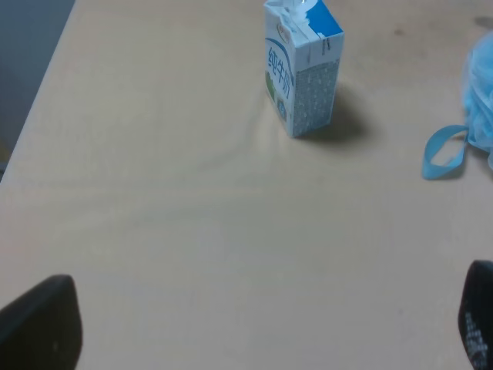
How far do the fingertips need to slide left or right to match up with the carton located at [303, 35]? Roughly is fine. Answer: Right 4 centimetres
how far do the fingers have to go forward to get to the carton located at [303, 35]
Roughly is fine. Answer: 26 centimetres
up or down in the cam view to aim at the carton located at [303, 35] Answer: Up
